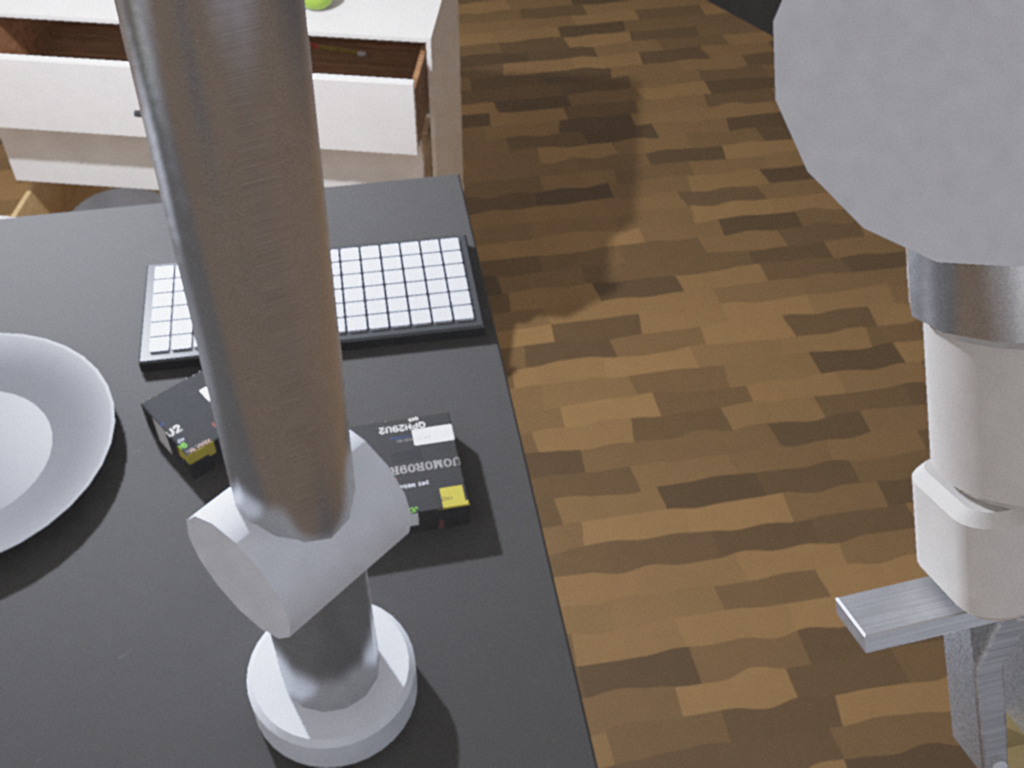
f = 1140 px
Prompt: Quick sanity check: pixel 417,516 more than 0.7 meters out from the camera? Format: JSON
Response: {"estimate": true}

Prompt: please estimate depth for pixel 170,258
Give it in metres. Format: JSON
Response: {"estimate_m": 1.096}

Prompt: Pixel 918,274 or pixel 279,184: which one is farther away from the camera? Format: JSON
Response: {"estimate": "pixel 279,184"}

